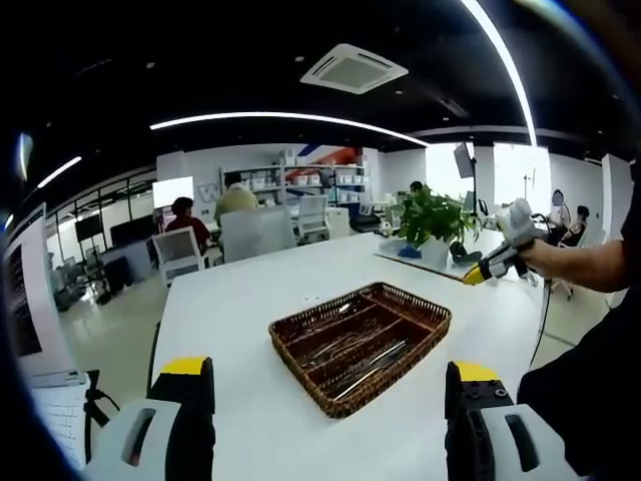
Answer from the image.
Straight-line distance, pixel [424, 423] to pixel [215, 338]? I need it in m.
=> 0.50 m
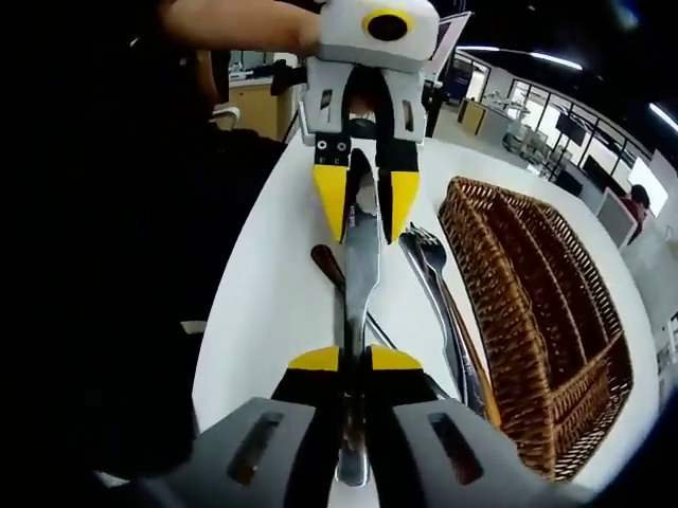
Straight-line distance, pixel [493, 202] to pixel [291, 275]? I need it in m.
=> 0.28 m
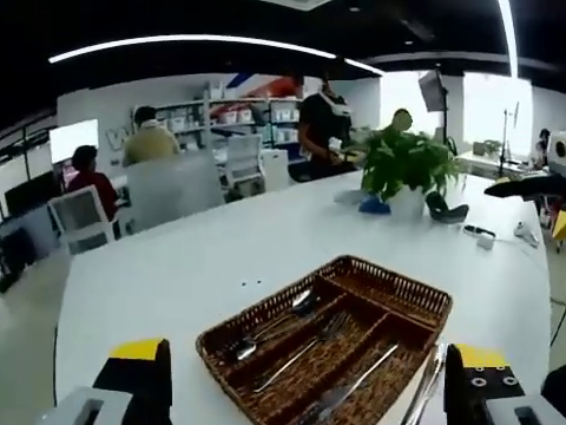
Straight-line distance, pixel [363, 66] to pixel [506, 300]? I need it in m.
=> 5.53 m
